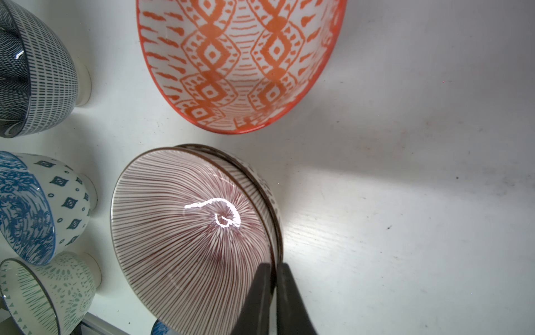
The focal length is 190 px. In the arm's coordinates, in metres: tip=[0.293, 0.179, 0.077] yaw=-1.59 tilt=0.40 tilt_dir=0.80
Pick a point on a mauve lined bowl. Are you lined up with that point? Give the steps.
Mauve lined bowl: at (192, 244)
Spot straight below the gripper: (293, 214)
Offset right in the picture ≈ -0.070 m
Offset up in the picture ≈ -0.015 m
Picture right, in the arm's axes = (cos(yaw), sin(yaw)) = (cos(-1.59), sin(-1.59)) = (-0.019, -1.000)
Picture up, in the arm's axes = (-sin(yaw), cos(yaw)) = (1.000, -0.019)
Move = offset right × picture right + offset up × picture up = -0.070 × (-0.019, -1.000) + (-0.015) × (1.000, -0.019) = (-0.014, 0.070) m
New position = tip + move = (0.293, 0.179) + (-0.014, 0.070) = (0.279, 0.249) m
Length of the move = √((-0.014)² + 0.070²) = 0.071 m
Lined up (within 0.02 m)? 0.071 ≥ 0.02, so no
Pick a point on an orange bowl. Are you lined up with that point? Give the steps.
Orange bowl: at (236, 57)
Spot straight below the gripper: (293, 214)
Offset right in the picture ≈ -0.045 m
Offset up in the picture ≈ 0.115 m
Picture right, in the arm's axes = (cos(yaw), sin(yaw)) = (cos(-1.59), sin(-1.59)) = (-0.019, -1.000)
Picture up, in the arm's axes = (-sin(yaw), cos(yaw)) = (1.000, -0.019)
Move = offset right × picture right + offset up × picture up = -0.045 × (-0.019, -1.000) + 0.115 × (1.000, -0.019) = (0.116, 0.043) m
New position = tip + move = (0.293, 0.179) + (0.116, 0.043) = (0.409, 0.222) m
Length of the move = √(0.116² + 0.043²) = 0.124 m
Lined up (within 0.02 m)? 0.124 ≥ 0.02, so no
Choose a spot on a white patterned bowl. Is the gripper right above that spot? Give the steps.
White patterned bowl: at (47, 196)
Spot straight below the gripper: (293, 214)
Offset right in the picture ≈ -0.222 m
Offset up in the picture ≈ 0.007 m
Picture right, in the arm's axes = (cos(yaw), sin(yaw)) = (cos(-1.59), sin(-1.59)) = (-0.019, -1.000)
Picture up, in the arm's axes = (-sin(yaw), cos(yaw)) = (1.000, -0.019)
Move = offset right × picture right + offset up × picture up = -0.222 × (-0.019, -1.000) + 0.007 × (1.000, -0.019) = (0.011, 0.222) m
New position = tip + move = (0.293, 0.179) + (0.011, 0.222) = (0.304, 0.401) m
Length of the move = √(0.011² + 0.222²) = 0.222 m
Lined up (within 0.02 m)? 0.222 ≥ 0.02, so no
